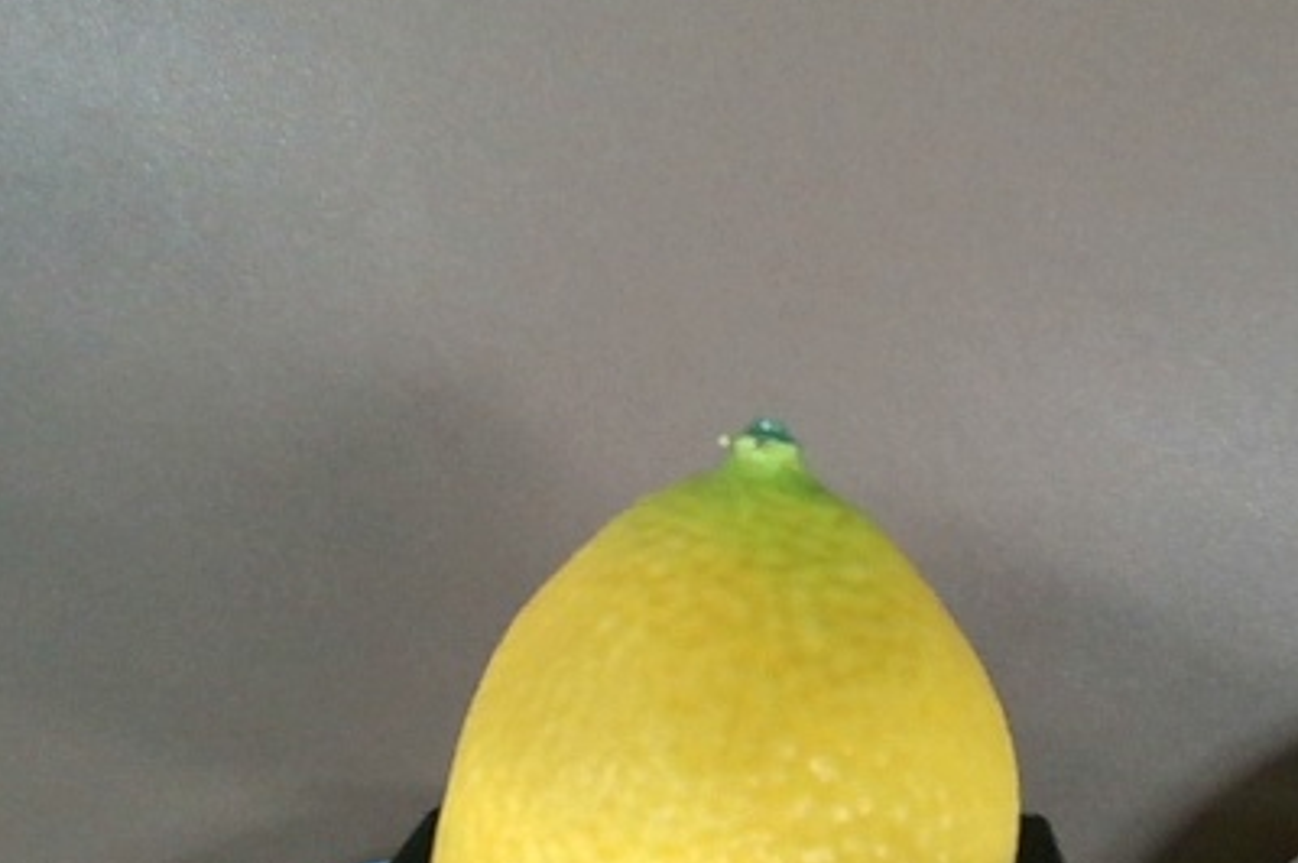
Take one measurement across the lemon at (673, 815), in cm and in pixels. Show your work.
Real size ≈ 5.6 cm
Edge pixels: (442, 815), (1017, 815)
Apparent size = 1017 − 442 = 575 px
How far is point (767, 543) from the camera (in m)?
0.13
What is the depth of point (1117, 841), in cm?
26.9
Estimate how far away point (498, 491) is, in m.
0.25
